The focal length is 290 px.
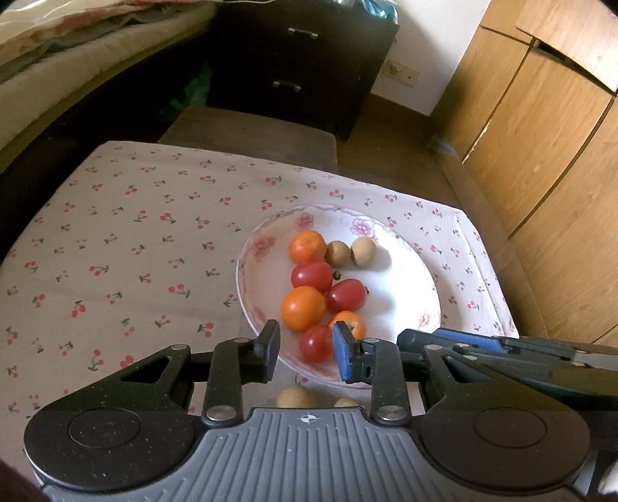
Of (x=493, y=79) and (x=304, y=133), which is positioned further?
(x=493, y=79)

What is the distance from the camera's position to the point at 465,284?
0.33 m

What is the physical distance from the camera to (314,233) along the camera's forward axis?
0.26m

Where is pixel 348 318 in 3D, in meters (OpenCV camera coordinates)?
(0.032, 0.045, 0.223)

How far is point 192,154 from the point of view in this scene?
0.34 meters

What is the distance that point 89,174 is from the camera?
0.888 feet

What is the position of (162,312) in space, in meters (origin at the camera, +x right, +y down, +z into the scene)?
(-0.118, 0.042, 0.210)

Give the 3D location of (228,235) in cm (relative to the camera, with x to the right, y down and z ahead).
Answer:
(-7.9, -2.5, 28.0)

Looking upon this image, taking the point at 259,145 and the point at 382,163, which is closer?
the point at 259,145

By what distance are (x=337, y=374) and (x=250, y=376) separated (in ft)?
0.37

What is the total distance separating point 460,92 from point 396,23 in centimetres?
53.5

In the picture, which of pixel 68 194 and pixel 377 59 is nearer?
pixel 68 194

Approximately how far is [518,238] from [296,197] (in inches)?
29.40

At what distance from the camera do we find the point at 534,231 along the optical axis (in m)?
0.64

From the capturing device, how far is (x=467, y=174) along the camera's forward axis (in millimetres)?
970

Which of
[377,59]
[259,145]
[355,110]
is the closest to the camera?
[259,145]

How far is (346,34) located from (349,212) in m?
0.77

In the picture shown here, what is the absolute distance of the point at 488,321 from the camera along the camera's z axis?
11.72 inches

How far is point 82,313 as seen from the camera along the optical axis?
18.2 centimetres

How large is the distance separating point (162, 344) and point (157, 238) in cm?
10.8

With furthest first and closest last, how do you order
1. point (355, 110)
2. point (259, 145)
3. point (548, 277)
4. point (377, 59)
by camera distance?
point (355, 110)
point (377, 59)
point (548, 277)
point (259, 145)

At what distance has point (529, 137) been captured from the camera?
65.2cm

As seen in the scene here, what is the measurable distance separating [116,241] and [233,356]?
0.718 feet
